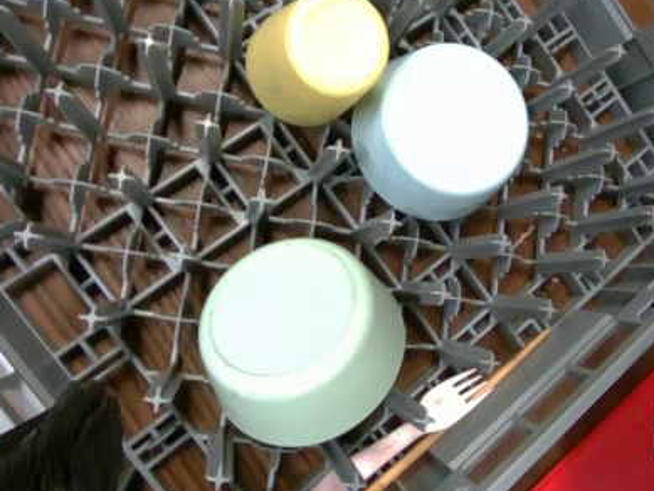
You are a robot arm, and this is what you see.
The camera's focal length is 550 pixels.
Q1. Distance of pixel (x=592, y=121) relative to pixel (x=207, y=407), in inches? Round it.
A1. It's about 15 inches.

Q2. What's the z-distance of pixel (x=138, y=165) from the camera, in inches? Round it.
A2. Estimated at 15 inches.

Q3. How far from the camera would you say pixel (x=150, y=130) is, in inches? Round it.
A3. Roughly 14 inches.

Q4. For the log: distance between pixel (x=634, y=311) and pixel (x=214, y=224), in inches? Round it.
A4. Somewhere around 12 inches.

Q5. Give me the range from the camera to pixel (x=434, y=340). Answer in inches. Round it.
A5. Looks like 16 inches.

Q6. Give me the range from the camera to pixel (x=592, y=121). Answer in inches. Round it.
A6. It's 17 inches away.

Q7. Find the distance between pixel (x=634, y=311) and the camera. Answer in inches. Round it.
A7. Pixel (x=634, y=311) sits about 14 inches away.

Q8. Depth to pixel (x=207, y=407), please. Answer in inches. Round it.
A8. Maybe 15 inches.

